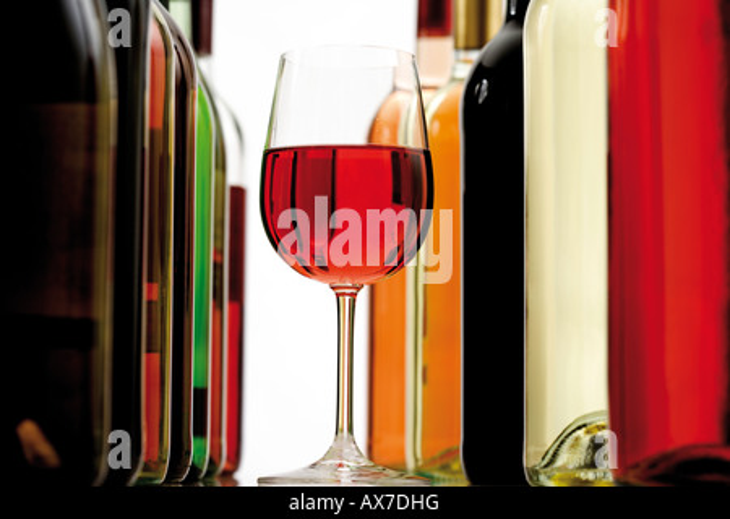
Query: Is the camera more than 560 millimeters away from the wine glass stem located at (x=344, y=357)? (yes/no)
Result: Yes
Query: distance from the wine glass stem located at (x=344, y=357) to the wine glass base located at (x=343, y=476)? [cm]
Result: Best guess: 7.5 centimeters.
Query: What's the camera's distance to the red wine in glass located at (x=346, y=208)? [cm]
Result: The camera is 82.5 centimeters from the red wine in glass located at (x=346, y=208).
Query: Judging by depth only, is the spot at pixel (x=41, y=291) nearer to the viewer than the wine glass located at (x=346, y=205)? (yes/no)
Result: Yes
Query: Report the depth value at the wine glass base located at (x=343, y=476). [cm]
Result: It's about 79.2 centimeters away.
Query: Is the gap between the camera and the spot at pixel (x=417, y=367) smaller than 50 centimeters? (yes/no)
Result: No
